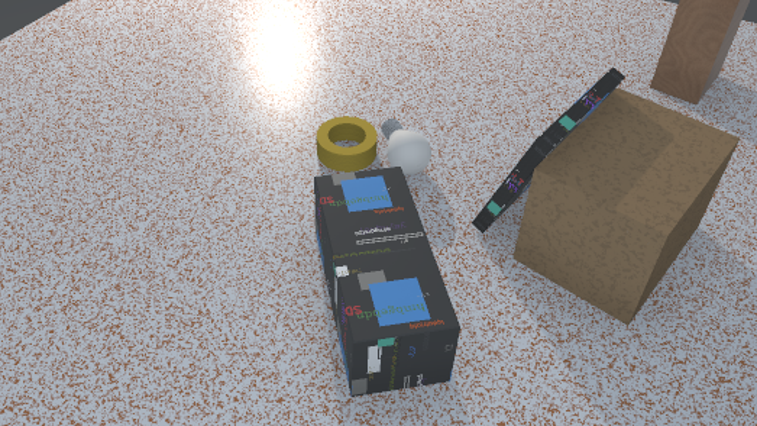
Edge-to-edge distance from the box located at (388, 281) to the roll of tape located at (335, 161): 0.06 metres
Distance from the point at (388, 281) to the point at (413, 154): 0.16 metres
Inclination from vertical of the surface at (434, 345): 0 degrees
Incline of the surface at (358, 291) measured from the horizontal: 0 degrees
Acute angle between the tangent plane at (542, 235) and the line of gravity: 0 degrees
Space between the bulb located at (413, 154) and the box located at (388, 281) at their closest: 0.04 metres
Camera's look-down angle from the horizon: 45 degrees
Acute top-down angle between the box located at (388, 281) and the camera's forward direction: 15 degrees
